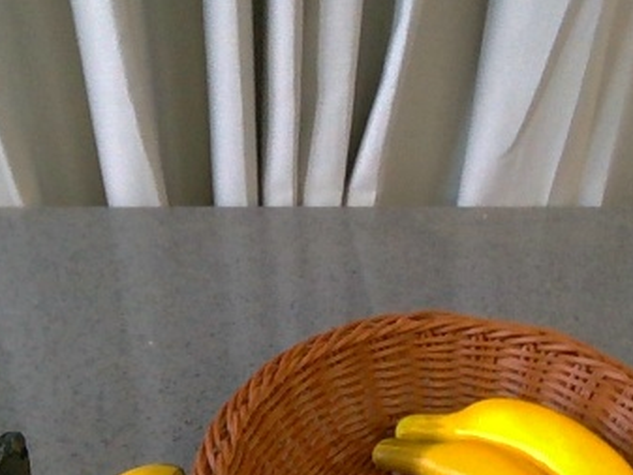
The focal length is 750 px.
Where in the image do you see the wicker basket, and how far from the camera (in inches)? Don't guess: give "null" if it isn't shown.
(x=243, y=472), 12.9 inches

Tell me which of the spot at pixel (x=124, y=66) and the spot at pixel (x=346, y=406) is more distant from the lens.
spot at pixel (x=124, y=66)

